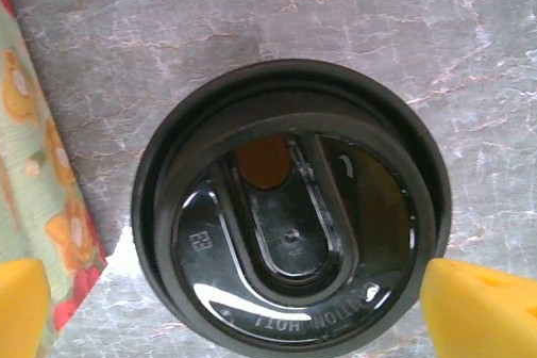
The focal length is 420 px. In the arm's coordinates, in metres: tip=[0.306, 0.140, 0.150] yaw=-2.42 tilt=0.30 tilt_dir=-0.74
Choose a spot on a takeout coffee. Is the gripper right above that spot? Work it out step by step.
Takeout coffee: pixel (288, 210)
Going straight down, the gripper lands at: (237, 249)
Offset right in the picture ≈ 0.013 m
Offset up in the picture ≈ 0.011 m
Picture right, in the arm's axes = (cos(yaw), sin(yaw)) = (cos(-2.42), sin(-2.42)) = (-0.751, -0.661)
Picture up, in the arm's axes = (-sin(yaw), cos(yaw)) = (0.661, -0.751)
Move = offset right × picture right + offset up × picture up = 0.013 × (-0.751, -0.661) + 0.011 × (0.661, -0.751) = (-0.002, -0.017) m
Target = tip + move = (0.306, 0.140) + (-0.002, -0.017) = (0.304, 0.123) m
Distance to move = √((-0.002)² + (-0.017)²) = 0.017 m
Lined up (within 0.02 m)? 0.017 < 0.02, so yes
